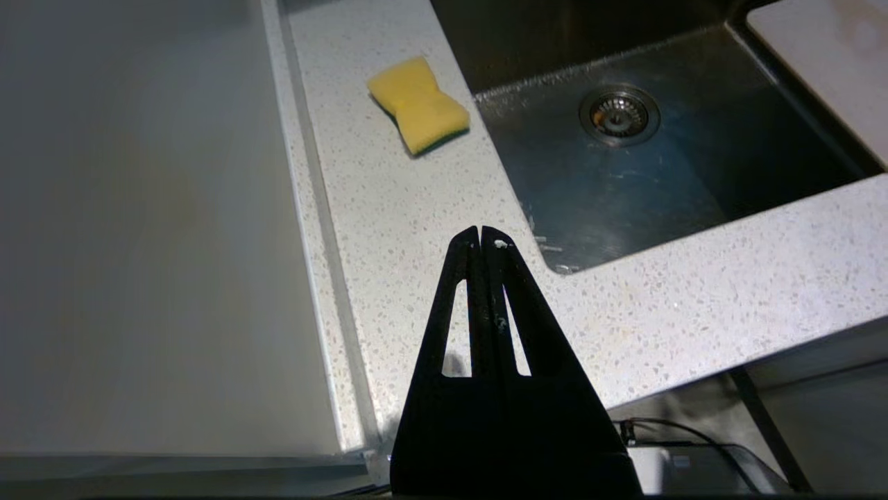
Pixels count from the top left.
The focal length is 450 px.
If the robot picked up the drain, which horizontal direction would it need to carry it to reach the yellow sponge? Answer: left
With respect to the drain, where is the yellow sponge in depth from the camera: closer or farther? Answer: closer
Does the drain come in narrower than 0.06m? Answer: No
